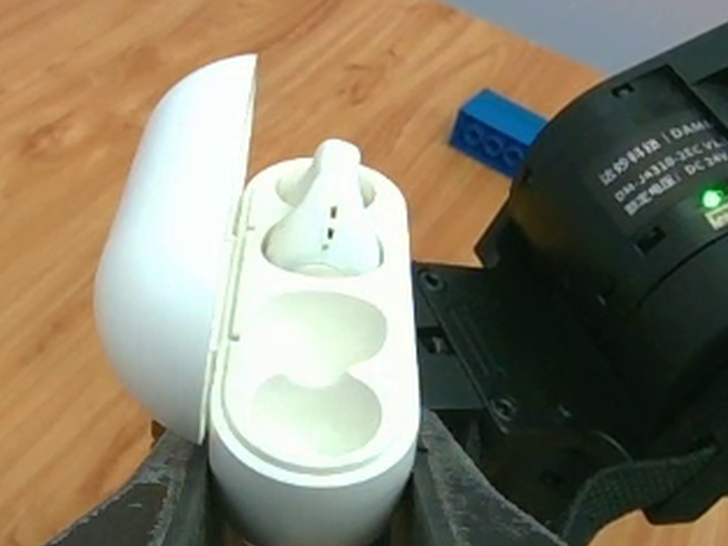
white charging case (x, y): column 322, row 414
